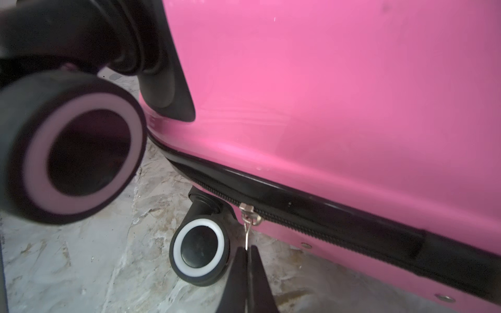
To fit around the black wheel seen at (199, 251), the fingers should spread 6 cm.
